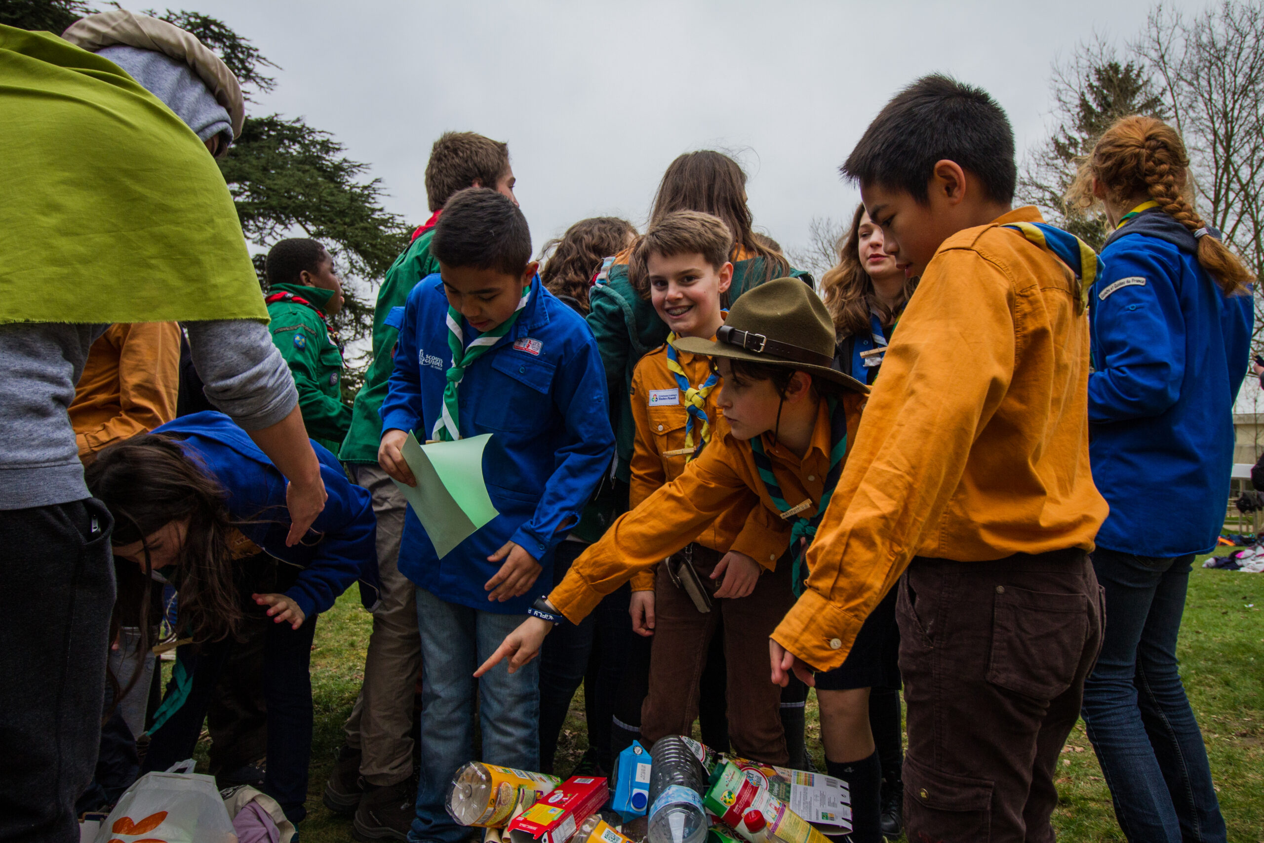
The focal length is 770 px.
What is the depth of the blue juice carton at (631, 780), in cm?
217.8
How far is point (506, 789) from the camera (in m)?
2.229
